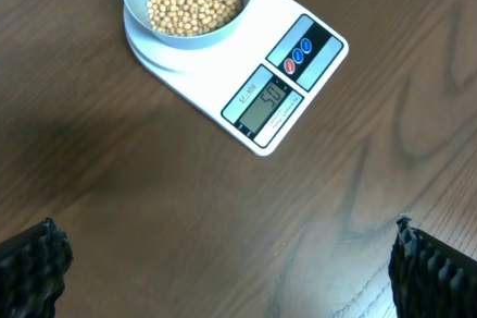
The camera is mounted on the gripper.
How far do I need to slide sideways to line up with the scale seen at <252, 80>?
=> Estimate: 2.0 cm to the right.
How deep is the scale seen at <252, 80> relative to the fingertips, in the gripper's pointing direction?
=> The scale seen at <252, 80> is 26.0 cm ahead.
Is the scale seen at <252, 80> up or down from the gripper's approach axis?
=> You'd move down.
